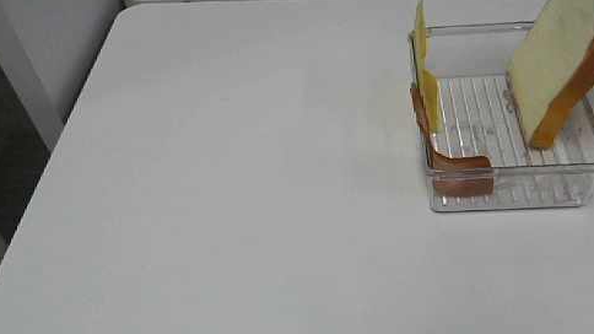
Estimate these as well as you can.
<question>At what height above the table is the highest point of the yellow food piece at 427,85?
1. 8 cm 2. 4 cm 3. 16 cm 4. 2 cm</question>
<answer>1</answer>
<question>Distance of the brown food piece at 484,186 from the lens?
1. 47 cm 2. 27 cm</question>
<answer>1</answer>
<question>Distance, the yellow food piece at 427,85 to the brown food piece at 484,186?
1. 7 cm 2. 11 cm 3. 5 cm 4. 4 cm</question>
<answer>2</answer>
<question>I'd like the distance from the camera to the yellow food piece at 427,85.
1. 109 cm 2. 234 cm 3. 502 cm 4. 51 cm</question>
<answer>4</answer>
